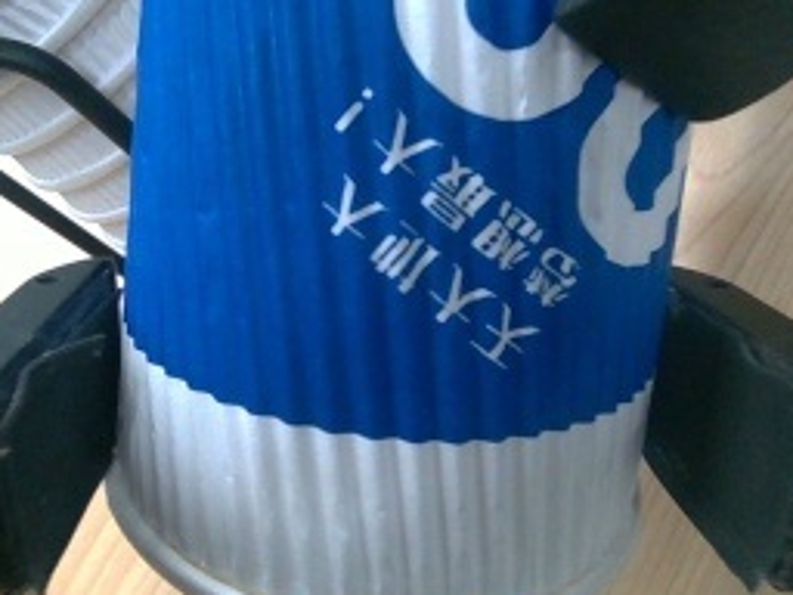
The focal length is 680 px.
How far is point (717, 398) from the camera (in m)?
0.08
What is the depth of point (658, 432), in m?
0.10
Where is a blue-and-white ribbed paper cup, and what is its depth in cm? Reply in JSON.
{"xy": [410, 171], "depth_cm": 6.2}
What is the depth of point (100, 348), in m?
0.09
